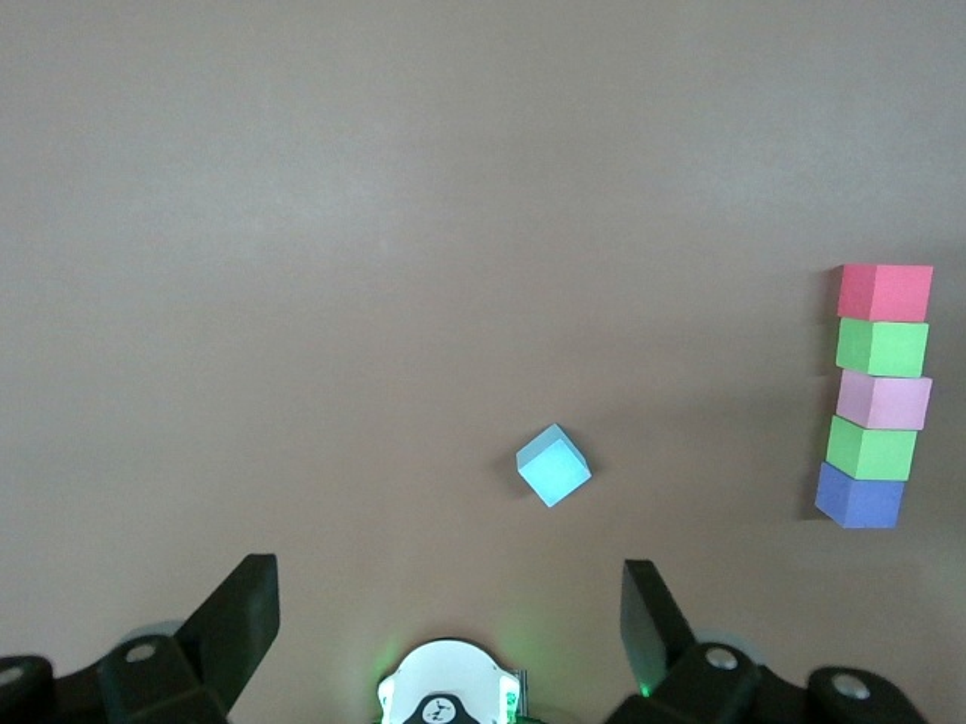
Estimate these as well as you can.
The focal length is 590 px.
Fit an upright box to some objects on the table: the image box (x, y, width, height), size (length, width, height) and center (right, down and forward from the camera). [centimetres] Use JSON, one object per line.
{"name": "light blue cube", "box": [516, 424, 76, 83], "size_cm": [6.6, 6.4, 6.4], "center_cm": [8.1, 11.5, 68.2]}

